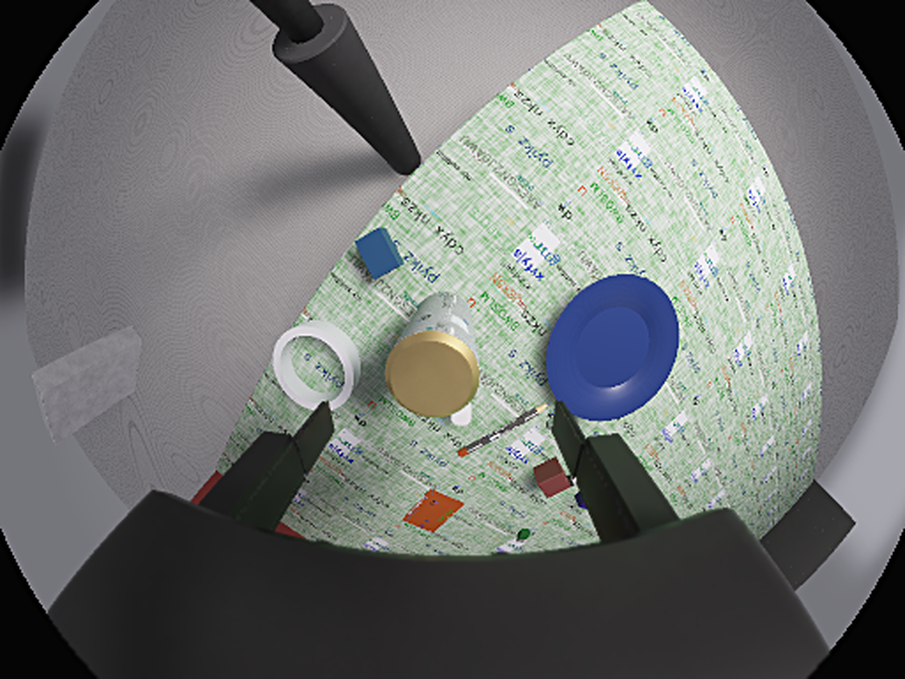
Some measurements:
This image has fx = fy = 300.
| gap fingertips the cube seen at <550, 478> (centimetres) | 24.9 |
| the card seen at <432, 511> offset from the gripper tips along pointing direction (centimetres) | 17.3 |
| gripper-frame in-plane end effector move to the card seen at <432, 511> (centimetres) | left 2.7, down 26.4 |
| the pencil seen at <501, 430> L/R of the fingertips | right |
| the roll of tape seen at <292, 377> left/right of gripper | left |
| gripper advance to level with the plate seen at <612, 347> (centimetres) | 16.4 |
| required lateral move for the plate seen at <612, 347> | right |
